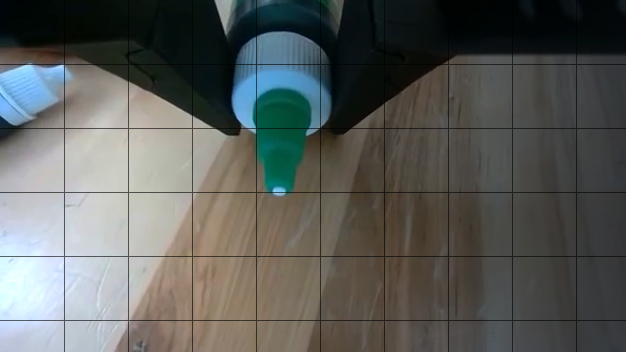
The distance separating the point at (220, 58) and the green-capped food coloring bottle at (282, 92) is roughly 1.8 cm.
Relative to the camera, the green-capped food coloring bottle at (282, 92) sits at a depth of 8.7 cm.
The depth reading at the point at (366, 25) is 6.5 cm.
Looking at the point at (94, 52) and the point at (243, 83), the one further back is the point at (243, 83).
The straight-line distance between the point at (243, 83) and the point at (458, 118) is 6.5 cm.
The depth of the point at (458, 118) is 10.6 cm.
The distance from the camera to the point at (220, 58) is 8.7 cm.
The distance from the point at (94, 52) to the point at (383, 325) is 7.7 cm.
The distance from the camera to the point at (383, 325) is 7.6 cm.
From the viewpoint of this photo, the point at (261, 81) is 8.6 cm away.
